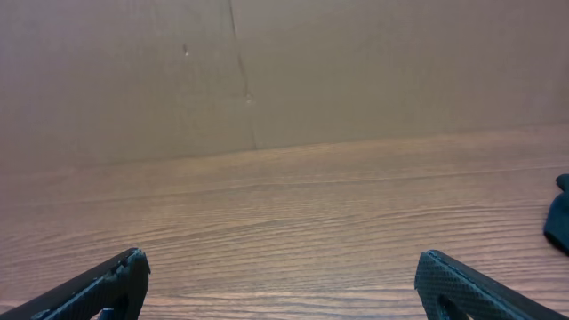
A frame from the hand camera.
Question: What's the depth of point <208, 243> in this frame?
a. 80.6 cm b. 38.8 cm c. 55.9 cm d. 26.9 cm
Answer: b.

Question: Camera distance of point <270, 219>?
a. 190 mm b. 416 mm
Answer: b.

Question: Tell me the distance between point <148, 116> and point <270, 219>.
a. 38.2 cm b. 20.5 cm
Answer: a.

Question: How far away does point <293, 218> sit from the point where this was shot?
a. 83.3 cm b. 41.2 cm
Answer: b.

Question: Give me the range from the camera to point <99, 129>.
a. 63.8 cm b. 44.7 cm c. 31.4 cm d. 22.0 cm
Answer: a.

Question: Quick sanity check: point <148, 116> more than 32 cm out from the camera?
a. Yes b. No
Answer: a.

